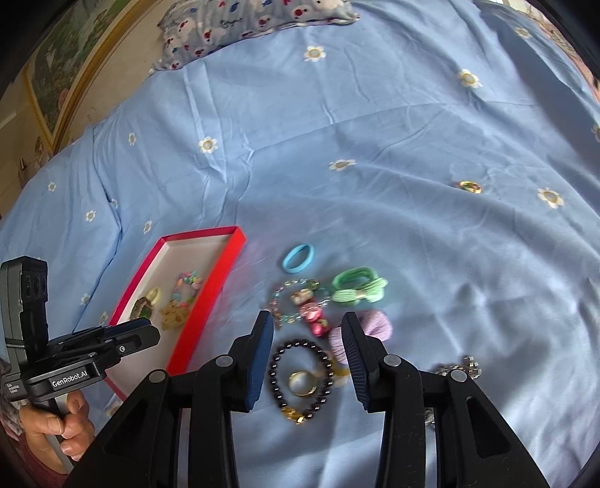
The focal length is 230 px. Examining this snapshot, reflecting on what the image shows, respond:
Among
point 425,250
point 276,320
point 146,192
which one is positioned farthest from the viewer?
point 146,192

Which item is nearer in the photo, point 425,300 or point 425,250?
point 425,300

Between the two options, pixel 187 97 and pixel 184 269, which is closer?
pixel 184 269

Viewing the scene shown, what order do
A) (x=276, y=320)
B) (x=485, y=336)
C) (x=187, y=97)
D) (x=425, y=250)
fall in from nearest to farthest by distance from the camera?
(x=485, y=336)
(x=425, y=250)
(x=276, y=320)
(x=187, y=97)

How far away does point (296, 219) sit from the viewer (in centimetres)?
30.6

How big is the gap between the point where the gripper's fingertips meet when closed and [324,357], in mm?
64

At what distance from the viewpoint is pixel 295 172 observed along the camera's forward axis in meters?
0.400

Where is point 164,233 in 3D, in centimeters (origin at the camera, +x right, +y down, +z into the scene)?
(-36.1, -6.2, 51.1)

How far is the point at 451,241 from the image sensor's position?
0.182 metres

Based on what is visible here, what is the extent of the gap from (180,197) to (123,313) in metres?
0.339

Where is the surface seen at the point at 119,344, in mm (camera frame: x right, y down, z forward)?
(-145, 68, 127)

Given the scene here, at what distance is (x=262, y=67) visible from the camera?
382 mm

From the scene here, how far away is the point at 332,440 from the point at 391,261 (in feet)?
0.528

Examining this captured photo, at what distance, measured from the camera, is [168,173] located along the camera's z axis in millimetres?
521

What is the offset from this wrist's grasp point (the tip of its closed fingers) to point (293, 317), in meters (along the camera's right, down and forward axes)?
(-0.012, 0.019, 0.081)

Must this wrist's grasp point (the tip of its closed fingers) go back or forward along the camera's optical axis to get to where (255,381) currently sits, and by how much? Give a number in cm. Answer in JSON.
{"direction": "back", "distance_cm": 5.6}

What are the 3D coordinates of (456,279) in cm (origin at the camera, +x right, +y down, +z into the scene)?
(13.1, 1.8, 16.7)

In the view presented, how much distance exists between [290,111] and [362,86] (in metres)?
0.161

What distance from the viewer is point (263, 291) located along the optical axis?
253mm

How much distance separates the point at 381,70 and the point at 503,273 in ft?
1.398

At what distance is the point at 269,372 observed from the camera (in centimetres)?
17.7

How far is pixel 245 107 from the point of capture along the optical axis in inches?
17.01

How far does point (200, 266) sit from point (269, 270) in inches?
5.05

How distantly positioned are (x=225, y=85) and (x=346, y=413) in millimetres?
627

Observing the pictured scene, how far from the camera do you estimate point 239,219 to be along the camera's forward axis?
0.381 meters

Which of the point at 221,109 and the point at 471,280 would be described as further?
the point at 221,109

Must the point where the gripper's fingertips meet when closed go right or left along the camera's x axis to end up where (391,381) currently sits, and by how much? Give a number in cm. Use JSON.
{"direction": "right", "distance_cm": 3.0}
